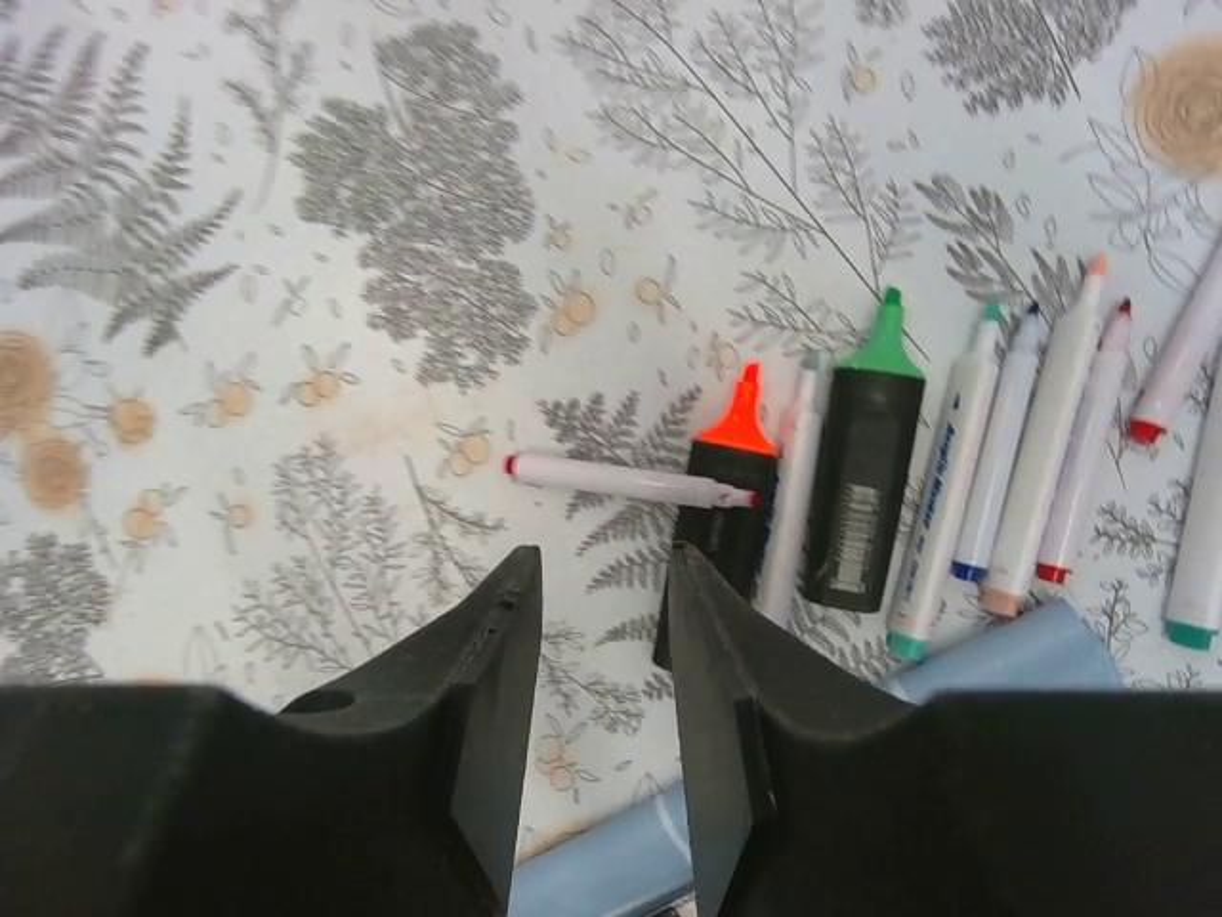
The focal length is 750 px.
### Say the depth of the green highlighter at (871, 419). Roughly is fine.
22 cm

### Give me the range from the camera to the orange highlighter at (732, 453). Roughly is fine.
23 cm

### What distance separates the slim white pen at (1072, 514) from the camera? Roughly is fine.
22 cm

